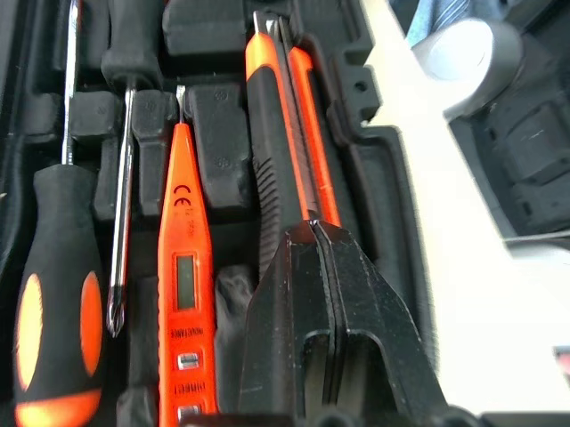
Depth of the slim orange tester pen at (182, 294) from the viewer (centimetres)? Roughly is fine. -> 11 centimetres
Is pixel (194, 110) nearer to the camera than pixel (512, 174), or the other way round? -> Pixel (194, 110)
How far are the orange-black utility knife at (285, 132) and the slim orange tester pen at (182, 294) from each other (centimetres)? Roughly is fine. -> 6 centimetres
Could you check which is nearer to the camera, pixel (215, 357) or the orange-black utility knife at (285, 132)? -> Pixel (215, 357)
Is pixel (12, 124) more than 21 centimetres from where the picture was taken? Write 1 for yes and 0 for no. -> 0
Distance from camera to pixel (13, 181): does it exceed 20 centimetres? Write 1 for yes and 0 for no. -> 0
Taking depth into account, what's the distance between pixel (194, 110) and pixel (512, 174) (centimetres)? Roughly is fine. -> 28 centimetres
